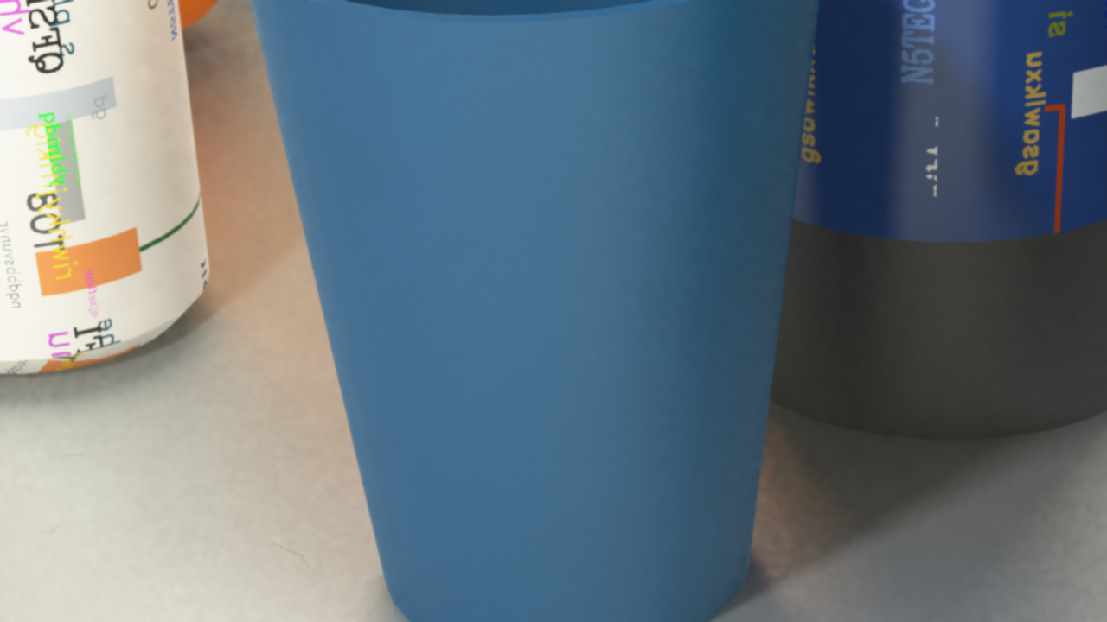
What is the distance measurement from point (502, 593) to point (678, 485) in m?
0.033

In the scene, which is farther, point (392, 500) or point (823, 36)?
point (823, 36)

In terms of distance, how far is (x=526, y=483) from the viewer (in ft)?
1.260

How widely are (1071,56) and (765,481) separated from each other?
0.302ft

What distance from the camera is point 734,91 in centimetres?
35.9

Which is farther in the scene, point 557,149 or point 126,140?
point 126,140

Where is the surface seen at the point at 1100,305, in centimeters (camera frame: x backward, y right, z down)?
(-45.7, 9.9, -0.1)

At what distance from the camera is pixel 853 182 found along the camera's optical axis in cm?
44.5

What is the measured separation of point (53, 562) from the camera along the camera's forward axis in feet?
1.437

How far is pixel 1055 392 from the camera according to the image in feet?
1.511

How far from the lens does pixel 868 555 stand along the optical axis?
42.7cm

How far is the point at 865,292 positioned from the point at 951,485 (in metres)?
0.038

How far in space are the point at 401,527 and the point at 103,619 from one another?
5.7 cm

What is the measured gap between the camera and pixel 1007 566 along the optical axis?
1.386 ft

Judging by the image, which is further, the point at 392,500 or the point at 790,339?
the point at 790,339

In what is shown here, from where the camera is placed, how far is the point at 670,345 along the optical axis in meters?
0.375

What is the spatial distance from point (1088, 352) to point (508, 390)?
13.5 centimetres

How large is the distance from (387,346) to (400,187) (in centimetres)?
3.1

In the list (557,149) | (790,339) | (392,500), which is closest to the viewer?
(557,149)

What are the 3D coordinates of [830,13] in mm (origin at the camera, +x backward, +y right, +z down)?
(-434, 48, -51)

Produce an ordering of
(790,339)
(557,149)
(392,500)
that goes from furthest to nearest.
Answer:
(790,339), (392,500), (557,149)

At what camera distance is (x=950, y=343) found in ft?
1.488

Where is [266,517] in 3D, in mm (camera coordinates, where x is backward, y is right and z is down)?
(-448, -51, 37)
